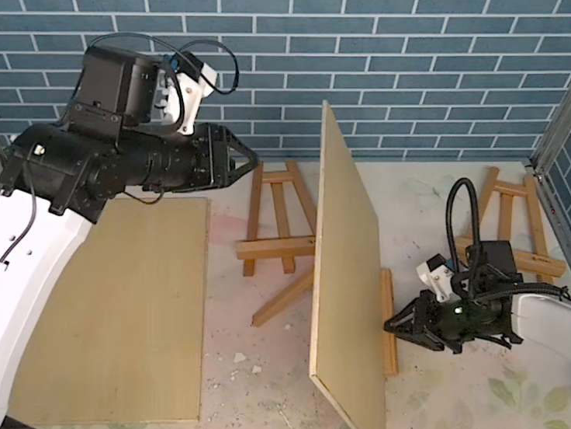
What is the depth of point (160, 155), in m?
0.559
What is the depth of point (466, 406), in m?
0.901
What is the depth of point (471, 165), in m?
1.240
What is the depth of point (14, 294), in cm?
43.3
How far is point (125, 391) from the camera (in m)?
0.894
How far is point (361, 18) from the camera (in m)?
1.004
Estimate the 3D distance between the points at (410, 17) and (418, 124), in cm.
25.8
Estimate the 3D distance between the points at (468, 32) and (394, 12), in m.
0.145
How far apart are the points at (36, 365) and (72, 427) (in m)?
0.128
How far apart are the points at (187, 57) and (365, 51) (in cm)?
54.5
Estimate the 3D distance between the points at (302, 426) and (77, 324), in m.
0.411
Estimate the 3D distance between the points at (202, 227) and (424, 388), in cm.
48.8
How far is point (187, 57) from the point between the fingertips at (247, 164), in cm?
14.2
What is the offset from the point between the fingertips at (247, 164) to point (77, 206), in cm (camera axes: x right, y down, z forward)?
-13.4, 5.2, -21.8
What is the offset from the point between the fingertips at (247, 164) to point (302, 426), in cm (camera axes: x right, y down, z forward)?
8.5, 38.5, 20.4
